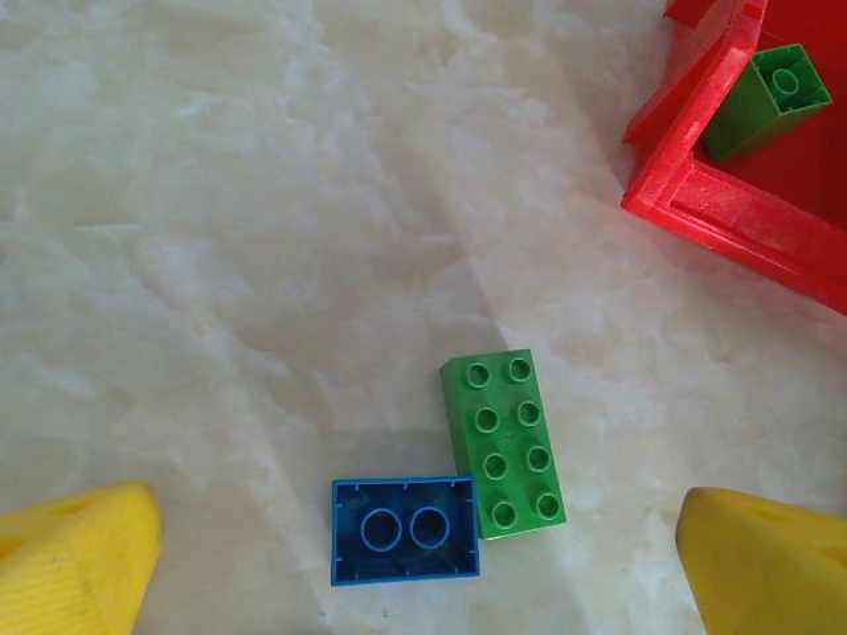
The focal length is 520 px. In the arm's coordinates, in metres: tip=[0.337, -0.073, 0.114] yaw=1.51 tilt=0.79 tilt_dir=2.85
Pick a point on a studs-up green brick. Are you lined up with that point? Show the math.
Studs-up green brick: at (503, 443)
Where the gripper would land if it went straight down: (362, 500)
Error right in the image ≈ 0.049 m
Error up in the image ≈ 0.019 m
Image right, in the arm's axes = (cos(yaw), sin(yaw)) = (cos(1.51), sin(1.51)) = (0.061, 0.998)
Image up, in the arm's axes = (-sin(yaw), cos(yaw)) = (-0.998, 0.061)
Move = error right · image right + error up · image up = 0.049 · (0.061, 0.998) + 0.019 · (-0.998, 0.061) = (-0.016, 0.050) m
Target = tip + move = (0.337, -0.073) + (-0.016, 0.050) = (0.321, -0.023) m
Length of the move = √((-0.016)² + 0.050²) = 0.052 m
Lined up (within 0.02 m)? 0.052 ≥ 0.02, so no
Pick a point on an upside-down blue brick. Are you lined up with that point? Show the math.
Upside-down blue brick: at (404, 531)
Where the gripper would land if it went straight down: (362, 500)
Error right in the image ≈ 0.015 m
Error up in the image ≈ -0.009 m
Image right, in the arm's axes = (cos(yaw), sin(yaw)) = (cos(1.51), sin(1.51)) = (0.061, 0.998)
Image up, in the arm's axes = (-sin(yaw), cos(yaw)) = (-0.998, 0.061)
Move = error right · image right + error up · image up = 0.015 · (0.061, 0.998) + (-0.009) · (-0.998, 0.061) = (0.010, 0.014) m
Target = tip + move = (0.337, -0.073) + (0.010, 0.014) = (0.347, -0.059) m
Length of the move = √(0.010² + 0.014²) = 0.017 m
Lined up (within 0.02 m)? 0.017 < 0.02, so yes
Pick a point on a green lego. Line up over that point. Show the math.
Green lego: at (768, 99)
Where the gripper would land if it went straight down: (362, 500)
Error right in the image ≈ 0.163 m
Error up in the image ≈ 0.163 m
Image right, in the arm's axes = (cos(yaw), sin(yaw)) = (cos(1.51), sin(1.51)) = (0.061, 0.998)
Image up, in the arm's axes = (-sin(yaw), cos(yaw)) = (-0.998, 0.061)
Move = error right · image right + error up · image up = 0.163 · (0.061, 0.998) + 0.163 · (-0.998, 0.061) = (-0.153, 0.173) m
Target = tip + move = (0.337, -0.073) + (-0.153, 0.173) = (0.184, 0.100) m
Length of the move = √((-0.153)² + 0.173²) = 0.231 m
Lined up before moving (within 0.02 m)? 0.231 ≥ 0.02, so no
